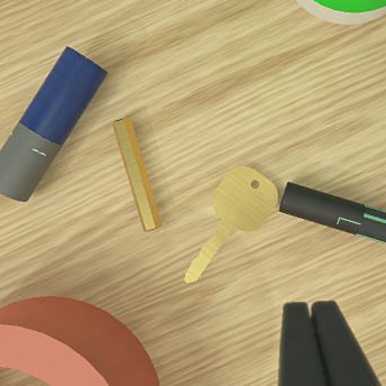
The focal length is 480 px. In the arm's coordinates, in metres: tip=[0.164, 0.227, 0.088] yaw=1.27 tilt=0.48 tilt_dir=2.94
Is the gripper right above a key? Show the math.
Key: at (236, 211)
Spot straight below the gripper: (282, 249)
Error right in the image ≈ -0.022 m
Error up in the image ≈ 0.019 m
Image right, in the arm's axes = (cos(yaw), sin(yaw)) = (cos(1.27), sin(1.27)) = (0.296, 0.955)
Image up, in the arm's axes = (-sin(yaw), cos(yaw)) = (-0.955, 0.296)
Move = error right × image right + error up × image up = -0.022 × (0.296, 0.955) + 0.019 × (-0.955, 0.296) = (-0.025, -0.015) m
New position = tip + move = (0.164, 0.227) + (-0.025, -0.015) = (0.139, 0.212) m
Distance to move = √((-0.025)² + (-0.015)²) = 0.029 m
Lined up (within 0.02 m)? 0.029 ≥ 0.02, so no
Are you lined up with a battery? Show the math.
Battery: at (336, 212)
Spot straight below the gripper: (282, 249)
Error right in the image ≈ 0.024 m
Error up in the image ≈ 0.018 m
Image right, in the arm's axes = (cos(yaw), sin(yaw)) = (cos(1.27), sin(1.27)) = (0.296, 0.955)
Image up, in the arm's axes = (-sin(yaw), cos(yaw)) = (-0.955, 0.296)
Move = error right × image right + error up × image up = 0.024 × (0.296, 0.955) + 0.018 × (-0.955, 0.296) = (-0.010, 0.028) m
New position = tip + move = (0.164, 0.227) + (-0.010, 0.028) = (0.154, 0.255) m
Distance to move = √((-0.010)² + 0.028²) = 0.030 m
Lined up (within 0.02 m)? 0.030 ≥ 0.02, so no
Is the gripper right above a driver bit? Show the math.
Driver bit: at (137, 174)
Spot straight below the gripper: (282, 249)
Error right in the image ≈ -0.065 m
Error up in the image ≈ 0.037 m
Image right, in the arm's axes = (cos(yaw), sin(yaw)) = (cos(1.27), sin(1.27)) = (0.296, 0.955)
Image up, in the arm's axes = (-sin(yaw), cos(yaw)) = (-0.955, 0.296)
Move = error right × image right + error up × image up = -0.065 × (0.296, 0.955) + 0.037 × (-0.955, 0.296) = (-0.055, -0.051) m
New position = tip + move = (0.164, 0.227) + (-0.055, -0.051) = (0.109, 0.176) m
Distance to move = √((-0.055)² + (-0.051)²) = 0.075 m
Lined up (within 0.02 m)? 0.075 ≥ 0.02, so no
